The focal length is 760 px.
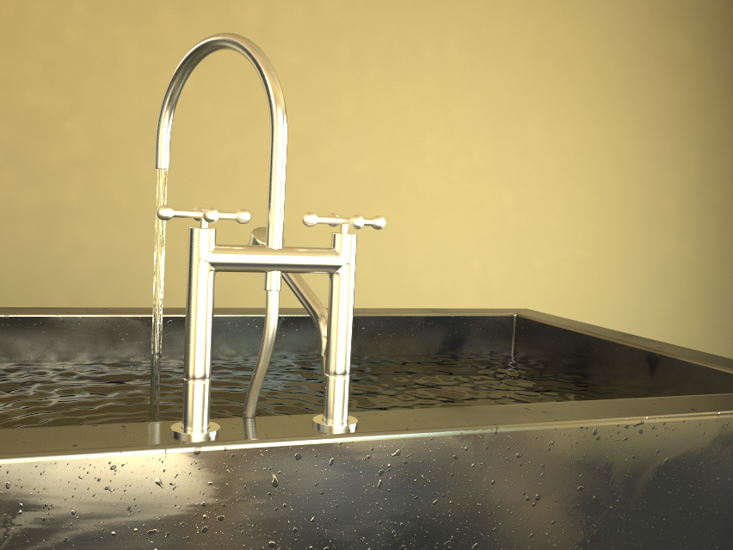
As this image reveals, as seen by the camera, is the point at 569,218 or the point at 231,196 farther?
the point at 569,218

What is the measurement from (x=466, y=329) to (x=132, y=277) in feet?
8.16

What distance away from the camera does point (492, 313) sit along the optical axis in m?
2.04

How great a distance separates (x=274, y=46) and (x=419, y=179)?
44.4 inches

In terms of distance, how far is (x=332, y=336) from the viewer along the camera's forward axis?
0.89 metres

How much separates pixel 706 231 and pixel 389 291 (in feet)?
7.98

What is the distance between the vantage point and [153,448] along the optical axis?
786 mm

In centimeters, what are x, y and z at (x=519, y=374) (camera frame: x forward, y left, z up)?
(182, -36, -24)

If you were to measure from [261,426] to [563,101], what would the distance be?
4388mm

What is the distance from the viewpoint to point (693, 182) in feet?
17.3

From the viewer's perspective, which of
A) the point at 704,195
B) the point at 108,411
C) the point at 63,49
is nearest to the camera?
the point at 108,411

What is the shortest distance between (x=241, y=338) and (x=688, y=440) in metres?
1.06

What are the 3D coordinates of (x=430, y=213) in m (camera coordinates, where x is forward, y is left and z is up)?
(4.58, -0.39, 0.37)

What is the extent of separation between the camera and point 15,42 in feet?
12.1

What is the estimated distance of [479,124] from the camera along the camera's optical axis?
464 cm

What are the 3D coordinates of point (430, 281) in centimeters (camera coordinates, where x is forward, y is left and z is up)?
(462, -39, -4)

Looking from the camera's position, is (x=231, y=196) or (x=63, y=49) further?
(x=231, y=196)

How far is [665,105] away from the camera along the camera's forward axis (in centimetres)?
513

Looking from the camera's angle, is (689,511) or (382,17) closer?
(689,511)

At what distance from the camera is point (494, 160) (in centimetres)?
470

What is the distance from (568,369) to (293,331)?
2.19ft

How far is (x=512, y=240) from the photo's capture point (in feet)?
15.8

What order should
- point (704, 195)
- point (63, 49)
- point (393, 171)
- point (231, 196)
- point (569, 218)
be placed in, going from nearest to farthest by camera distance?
point (63, 49), point (231, 196), point (393, 171), point (569, 218), point (704, 195)
